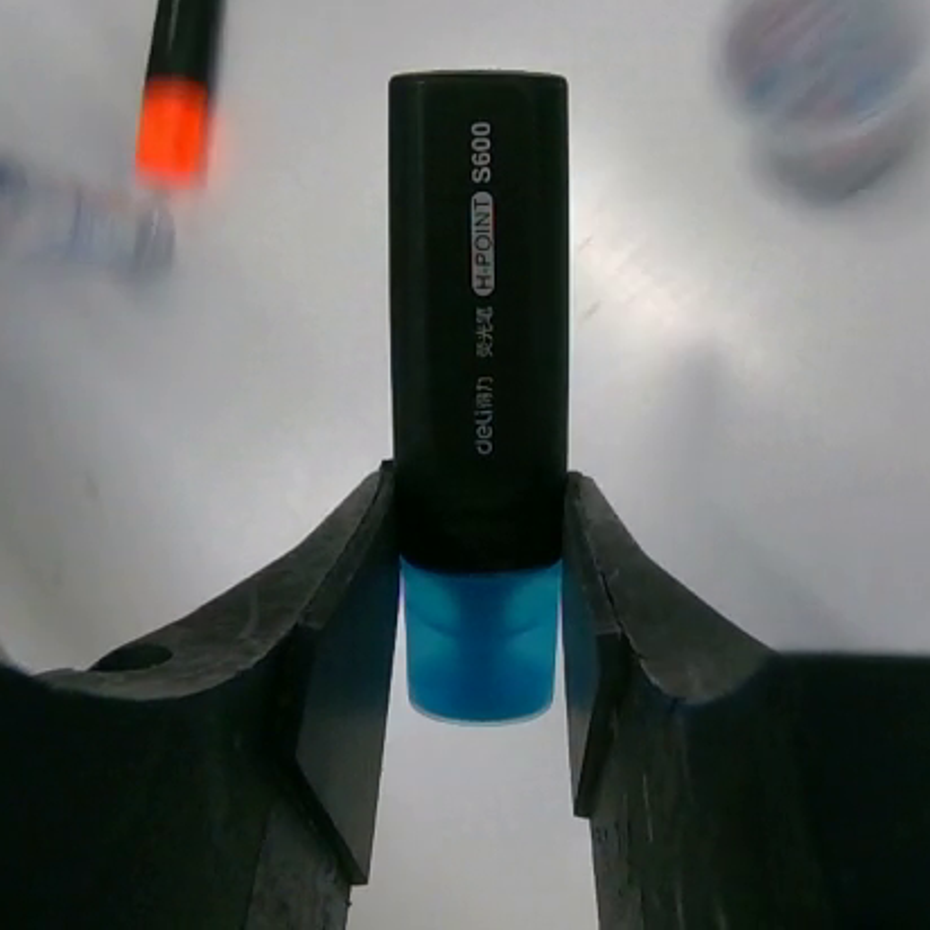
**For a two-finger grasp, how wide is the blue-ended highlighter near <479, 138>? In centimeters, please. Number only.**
2.5

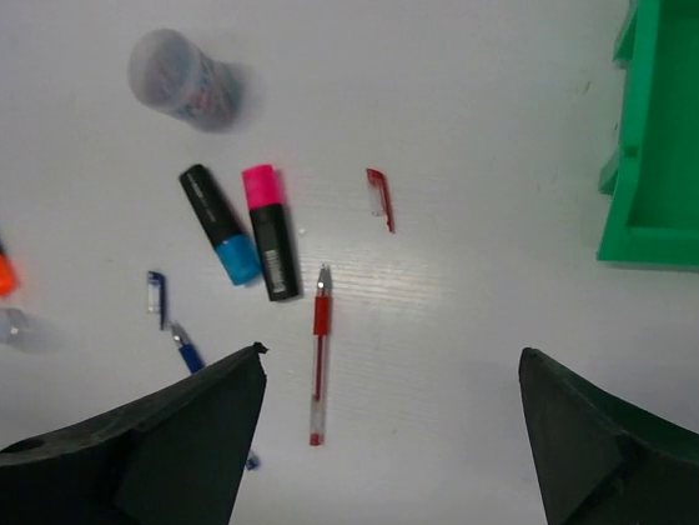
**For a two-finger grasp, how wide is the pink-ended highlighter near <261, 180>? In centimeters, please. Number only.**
2.5

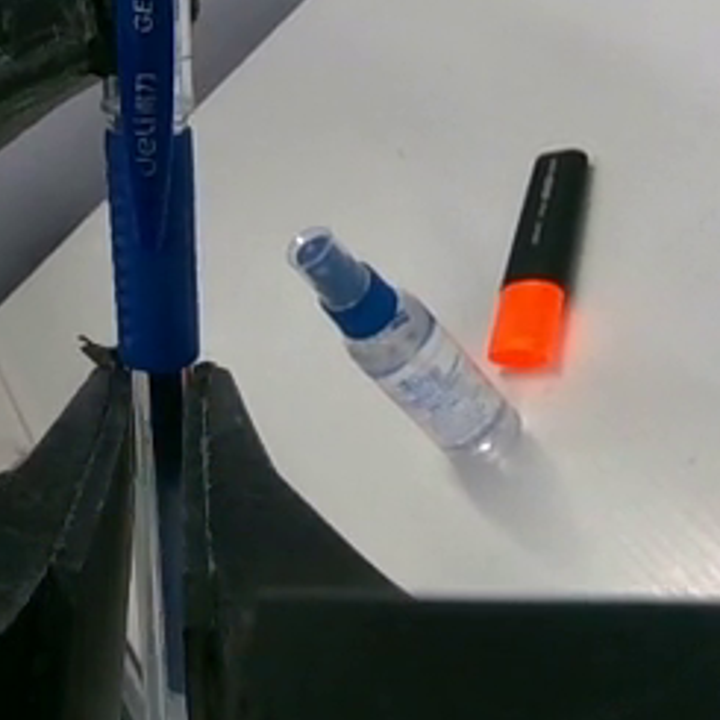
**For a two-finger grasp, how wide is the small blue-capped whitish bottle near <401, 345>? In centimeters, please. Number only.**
3.1

